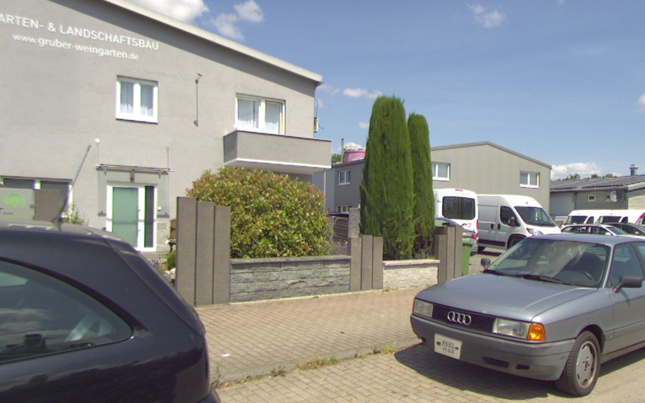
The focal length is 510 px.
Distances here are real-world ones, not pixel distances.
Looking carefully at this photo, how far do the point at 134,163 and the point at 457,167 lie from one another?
90.1ft

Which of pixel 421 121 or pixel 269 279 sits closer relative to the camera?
pixel 269 279

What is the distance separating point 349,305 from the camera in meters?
7.70

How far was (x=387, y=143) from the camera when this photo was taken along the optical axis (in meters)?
10.6

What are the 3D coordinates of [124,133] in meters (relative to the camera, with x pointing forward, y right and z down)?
(15.93, -6.00, -1.98)

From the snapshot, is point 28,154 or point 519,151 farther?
point 519,151

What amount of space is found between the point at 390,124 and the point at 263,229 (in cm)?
364

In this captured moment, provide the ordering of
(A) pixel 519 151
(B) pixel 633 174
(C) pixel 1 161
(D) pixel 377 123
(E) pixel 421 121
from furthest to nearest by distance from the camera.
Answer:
(B) pixel 633 174 → (A) pixel 519 151 → (C) pixel 1 161 → (E) pixel 421 121 → (D) pixel 377 123

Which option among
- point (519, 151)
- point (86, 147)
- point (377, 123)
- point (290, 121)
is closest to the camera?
point (377, 123)

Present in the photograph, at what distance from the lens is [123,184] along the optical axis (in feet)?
52.4

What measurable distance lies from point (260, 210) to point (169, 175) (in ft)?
28.6

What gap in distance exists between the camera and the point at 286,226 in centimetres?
886

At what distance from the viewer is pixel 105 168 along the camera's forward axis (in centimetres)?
1548

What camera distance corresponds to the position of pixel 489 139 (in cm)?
3978

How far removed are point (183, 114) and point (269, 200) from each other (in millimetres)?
9076

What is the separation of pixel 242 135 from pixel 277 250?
25.9 feet

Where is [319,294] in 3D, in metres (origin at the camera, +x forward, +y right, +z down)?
(8.65, -0.04, 1.55)

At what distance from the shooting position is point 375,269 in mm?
9678

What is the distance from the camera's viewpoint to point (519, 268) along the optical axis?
17.9 ft

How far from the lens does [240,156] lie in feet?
52.2

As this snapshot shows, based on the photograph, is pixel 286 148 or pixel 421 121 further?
pixel 286 148

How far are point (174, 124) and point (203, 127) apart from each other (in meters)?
0.93

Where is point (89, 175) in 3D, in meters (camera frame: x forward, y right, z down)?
(15.48, -6.86, -0.73)
